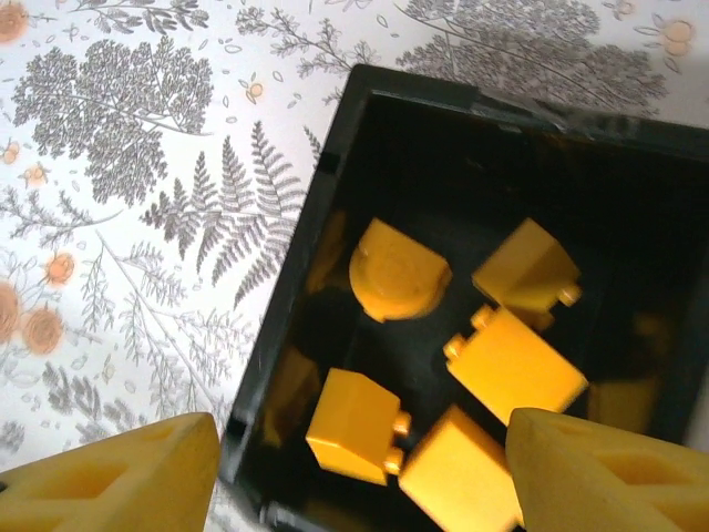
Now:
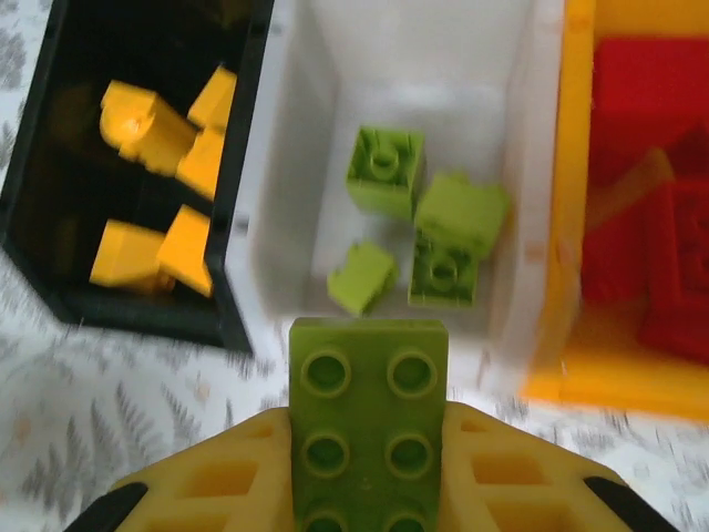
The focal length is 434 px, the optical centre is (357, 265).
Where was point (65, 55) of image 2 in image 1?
[342, 197]
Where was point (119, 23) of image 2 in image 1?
[412, 140]
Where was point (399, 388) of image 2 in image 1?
moved
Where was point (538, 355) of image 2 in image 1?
out of view
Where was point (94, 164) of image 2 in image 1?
[329, 326]
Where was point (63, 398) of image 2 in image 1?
out of view
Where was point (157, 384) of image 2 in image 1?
out of view
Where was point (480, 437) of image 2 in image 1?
on the gripper
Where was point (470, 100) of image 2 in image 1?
out of view
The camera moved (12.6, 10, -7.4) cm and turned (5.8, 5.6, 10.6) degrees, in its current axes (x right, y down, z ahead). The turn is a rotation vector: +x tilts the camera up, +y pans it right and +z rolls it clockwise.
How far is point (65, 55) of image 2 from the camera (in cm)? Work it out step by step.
In image 1: (342, 197)
Lens distortion: small
Corrected for the turn = (342, 197) rotated by (-5.8, -5.6, -10.6) degrees = (292, 249)
Parallax in x = 292 - 65 = 227 px
Pixels from centre = 292 - 357 = -65 px
Depth = (focal length * move right - pixels from centre * move ahead) / parallax = (434 * 12.6 - (-65) * (-7.4)) / 227 = (5468.4 - 481) / 227 = 4987.4 / 227 = 22.0 cm
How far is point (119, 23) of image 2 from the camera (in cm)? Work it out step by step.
In image 1: (412, 140)
Lens distortion: small
Corrected for the turn = (412, 140) rotated by (-5.8, -5.6, -10.6) degrees = (350, 183)
Parallax in x = 350 - 119 = 231 px
Pixels from centre = 350 - 357 = -7 px
Depth = (focal length * move right - pixels from centre * move ahead) / parallax = (434 * 12.6 - (-7) * (-7.4)) / 231 = (5468.4 - 51.8) / 231 = 5416.6 / 231 = 23.4 cm
